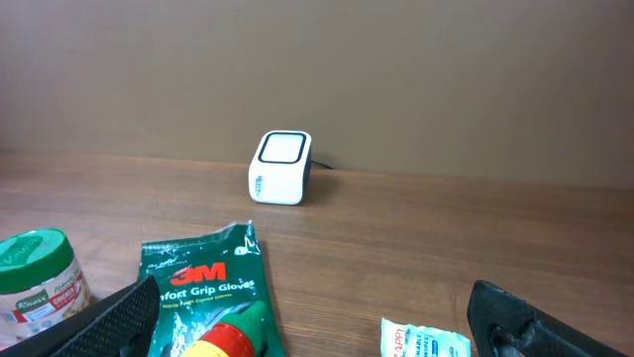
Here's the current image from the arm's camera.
> Relative to my fingertips, how far to the side is the teal packet at (205, 268)?
12.3 cm to the left
> how far forward must the claw go to be level with the teal packet at (205, 268)
Around 21.3 cm
